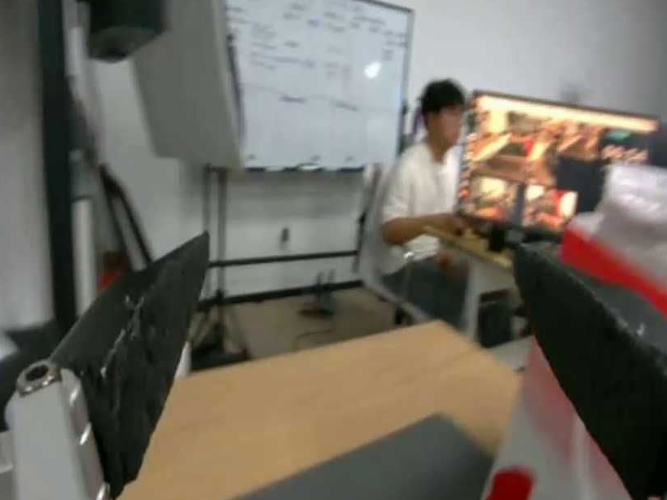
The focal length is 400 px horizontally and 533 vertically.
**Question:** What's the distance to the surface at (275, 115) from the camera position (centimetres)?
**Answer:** Roughly 283.9 centimetres.

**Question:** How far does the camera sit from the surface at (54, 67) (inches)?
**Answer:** 24.5 inches or so.

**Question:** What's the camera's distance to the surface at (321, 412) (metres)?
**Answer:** Approximately 0.631 metres.

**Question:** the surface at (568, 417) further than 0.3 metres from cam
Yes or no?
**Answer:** yes

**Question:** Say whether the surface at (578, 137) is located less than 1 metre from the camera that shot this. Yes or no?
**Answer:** no

